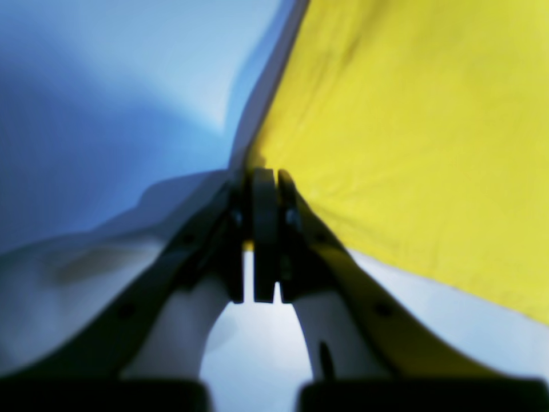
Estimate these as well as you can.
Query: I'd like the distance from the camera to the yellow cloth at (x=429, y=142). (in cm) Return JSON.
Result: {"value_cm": 15.8}
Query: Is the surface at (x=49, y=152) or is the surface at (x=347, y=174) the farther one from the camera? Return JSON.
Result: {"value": "surface at (x=347, y=174)"}
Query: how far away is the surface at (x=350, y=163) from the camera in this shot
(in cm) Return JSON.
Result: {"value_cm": 14.6}
